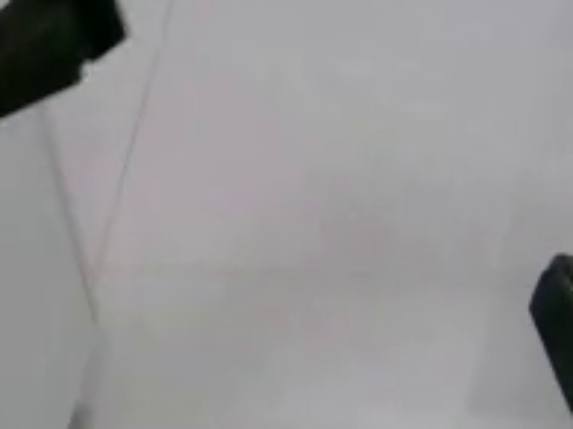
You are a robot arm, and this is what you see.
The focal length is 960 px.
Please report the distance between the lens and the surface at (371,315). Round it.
104 centimeters
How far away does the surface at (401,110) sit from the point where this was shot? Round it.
124 centimeters
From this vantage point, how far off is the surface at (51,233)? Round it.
78 centimeters
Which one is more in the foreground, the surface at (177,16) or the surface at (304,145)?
the surface at (304,145)
